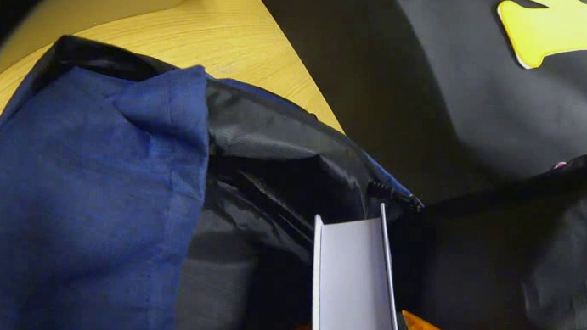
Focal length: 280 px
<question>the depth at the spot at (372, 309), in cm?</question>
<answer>Roughly 10cm.</answer>
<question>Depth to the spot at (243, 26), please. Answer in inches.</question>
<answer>Roughly 12in.</answer>
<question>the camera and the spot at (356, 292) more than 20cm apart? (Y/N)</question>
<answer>N.</answer>
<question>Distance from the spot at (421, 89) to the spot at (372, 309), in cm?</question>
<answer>Roughly 39cm.</answer>
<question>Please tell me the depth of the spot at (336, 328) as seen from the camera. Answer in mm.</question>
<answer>Roughly 96mm.</answer>
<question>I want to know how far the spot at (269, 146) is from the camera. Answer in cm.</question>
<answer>Roughly 15cm.</answer>
